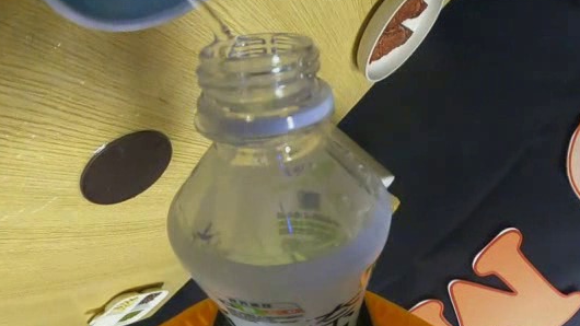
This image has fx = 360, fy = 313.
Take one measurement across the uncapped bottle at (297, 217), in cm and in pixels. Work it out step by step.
Actual size: about 5.6 cm
Edge pixels: (177, 193), (388, 236)
Size in pixels = sqrt((388 - 177)^2 + (236 - 193)^2) = 215 px
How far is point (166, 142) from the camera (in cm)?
37.8
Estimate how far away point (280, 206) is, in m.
0.08
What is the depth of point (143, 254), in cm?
54.0
